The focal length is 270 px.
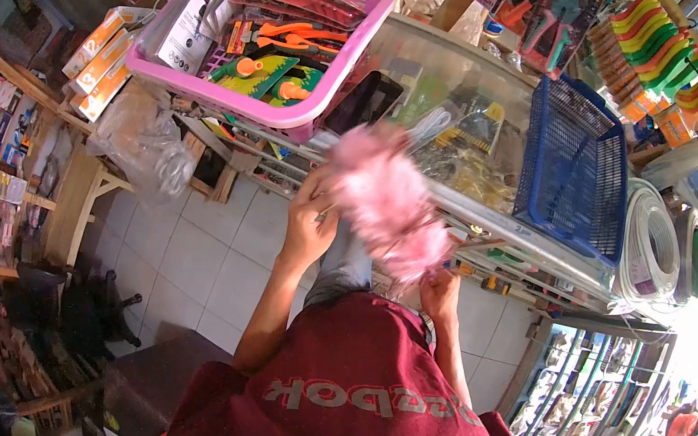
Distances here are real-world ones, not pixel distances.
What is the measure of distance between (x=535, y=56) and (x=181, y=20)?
2.073 ft

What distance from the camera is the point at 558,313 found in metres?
1.090

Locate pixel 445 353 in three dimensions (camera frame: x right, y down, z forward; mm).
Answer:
(167, 240, 416)

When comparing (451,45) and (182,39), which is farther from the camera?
(451,45)

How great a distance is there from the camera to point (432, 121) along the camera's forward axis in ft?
1.204

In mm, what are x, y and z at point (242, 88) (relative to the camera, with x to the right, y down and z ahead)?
(-159, -189, 349)

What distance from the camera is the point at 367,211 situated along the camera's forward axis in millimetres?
300

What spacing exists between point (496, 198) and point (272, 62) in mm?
543

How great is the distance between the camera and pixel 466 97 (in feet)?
1.944

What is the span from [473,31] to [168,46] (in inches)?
29.03

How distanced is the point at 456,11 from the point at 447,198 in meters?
0.452

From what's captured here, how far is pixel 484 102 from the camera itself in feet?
1.915

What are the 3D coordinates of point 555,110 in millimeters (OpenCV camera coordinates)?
(432, -219, 416)

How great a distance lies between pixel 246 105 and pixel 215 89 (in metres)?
0.056

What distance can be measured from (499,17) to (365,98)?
1.109 ft

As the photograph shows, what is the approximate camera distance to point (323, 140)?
1.411ft

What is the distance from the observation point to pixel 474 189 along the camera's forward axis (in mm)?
566

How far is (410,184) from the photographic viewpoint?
0.304 meters

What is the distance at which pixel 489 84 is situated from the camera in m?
0.727

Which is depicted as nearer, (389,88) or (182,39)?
(182,39)
